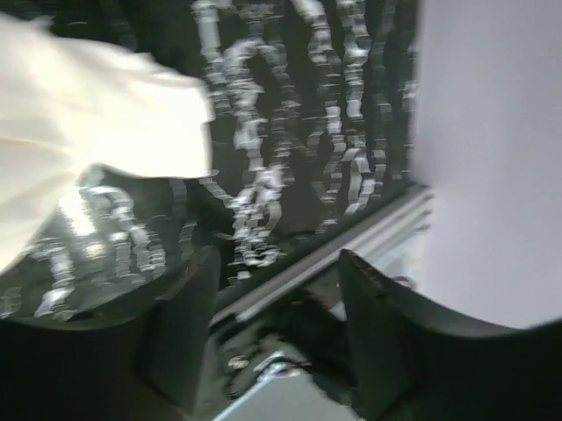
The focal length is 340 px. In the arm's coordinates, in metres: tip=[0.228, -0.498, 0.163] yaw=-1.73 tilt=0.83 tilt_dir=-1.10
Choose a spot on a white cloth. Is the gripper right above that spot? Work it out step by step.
White cloth: pixel (84, 104)
Spot straight below the gripper: (147, 178)
Offset right in the image ≈ -0.033 m
Offset up in the image ≈ 0.054 m
Image right, in the arm's axes = (cos(yaw), sin(yaw)) = (cos(-1.73), sin(-1.73)) = (-0.159, -0.987)
Image up, in the arm's axes = (-sin(yaw), cos(yaw)) = (0.987, -0.159)
Move = offset right × image right + offset up × image up = -0.033 × (-0.159, -0.987) + 0.054 × (0.987, -0.159) = (0.059, 0.024) m
Goal = tip + move = (0.228, -0.498) + (0.059, 0.024) = (0.287, -0.474) m
Distance to move = √(0.059² + 0.024²) = 0.064 m
Lined up (within 0.02 m)? 0.064 ≥ 0.02, so no
